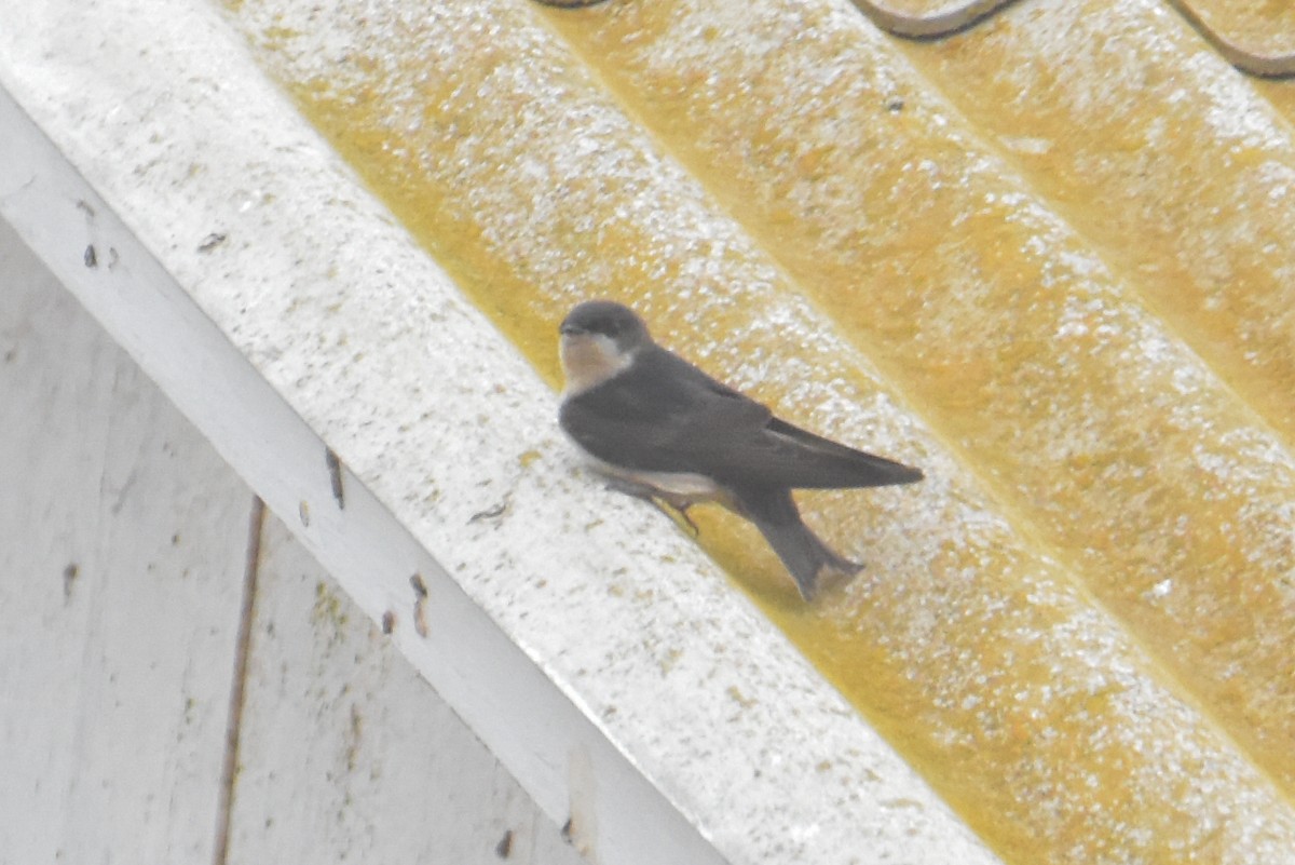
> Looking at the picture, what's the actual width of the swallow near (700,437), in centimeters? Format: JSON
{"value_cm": 4.0}
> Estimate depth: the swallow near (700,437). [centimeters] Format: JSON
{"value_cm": 76.6}
